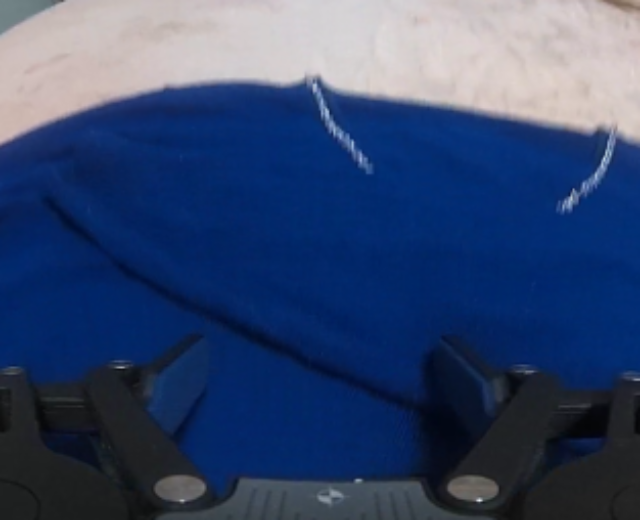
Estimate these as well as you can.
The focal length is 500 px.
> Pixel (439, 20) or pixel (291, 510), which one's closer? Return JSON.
{"answer": "pixel (291, 510)"}
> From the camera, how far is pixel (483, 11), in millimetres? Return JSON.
{"answer_mm": 454}
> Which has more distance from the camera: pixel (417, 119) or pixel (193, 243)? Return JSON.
{"answer": "pixel (417, 119)"}
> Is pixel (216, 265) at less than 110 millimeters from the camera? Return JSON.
{"answer": false}
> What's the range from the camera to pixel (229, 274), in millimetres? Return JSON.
{"answer_mm": 186}
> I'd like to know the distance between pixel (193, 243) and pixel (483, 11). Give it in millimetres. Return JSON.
{"answer_mm": 422}
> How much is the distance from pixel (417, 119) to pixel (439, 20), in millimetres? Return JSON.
{"answer_mm": 222}
